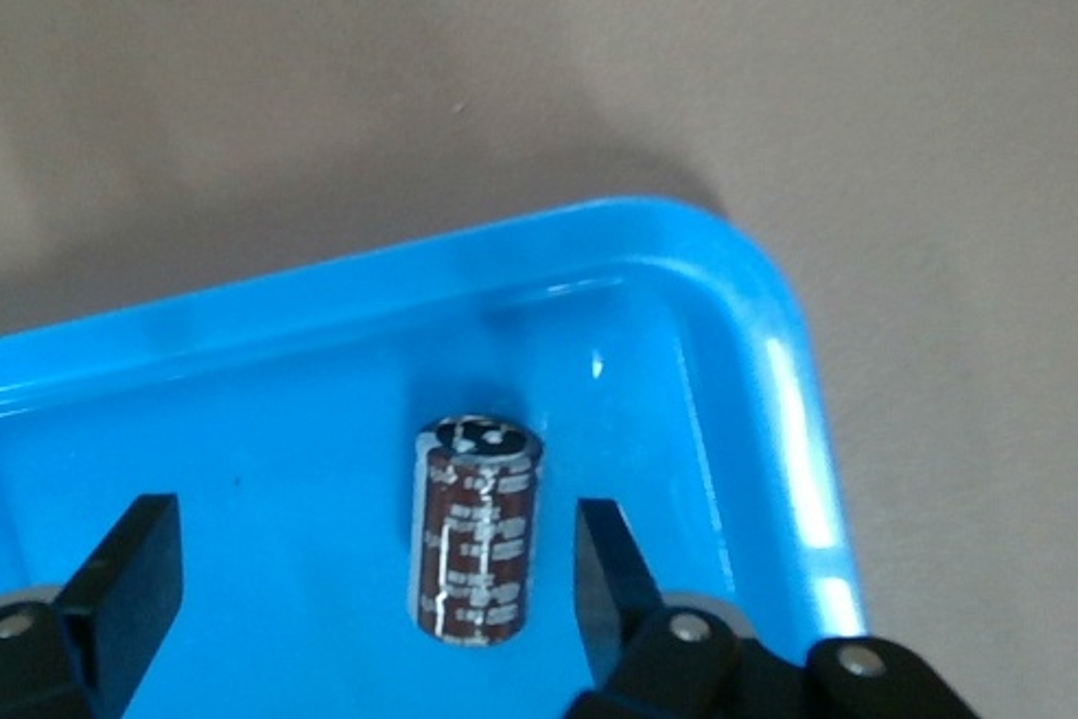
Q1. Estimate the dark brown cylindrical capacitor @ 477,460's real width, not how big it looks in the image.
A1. Around 0.028 metres across.

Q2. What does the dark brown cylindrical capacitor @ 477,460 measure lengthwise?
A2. It comes to about 0.052 metres.

